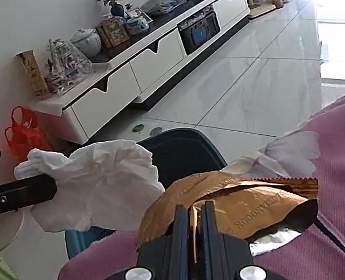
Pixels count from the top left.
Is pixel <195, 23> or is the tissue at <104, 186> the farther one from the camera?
Pixel <195, 23>
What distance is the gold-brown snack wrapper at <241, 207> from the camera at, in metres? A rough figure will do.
~0.13 metres
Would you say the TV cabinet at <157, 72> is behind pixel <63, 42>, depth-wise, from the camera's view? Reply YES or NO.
YES
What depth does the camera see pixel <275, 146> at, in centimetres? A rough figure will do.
~26 centimetres
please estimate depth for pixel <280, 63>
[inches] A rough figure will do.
~75 inches
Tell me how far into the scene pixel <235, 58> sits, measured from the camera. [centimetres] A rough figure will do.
~214 centimetres
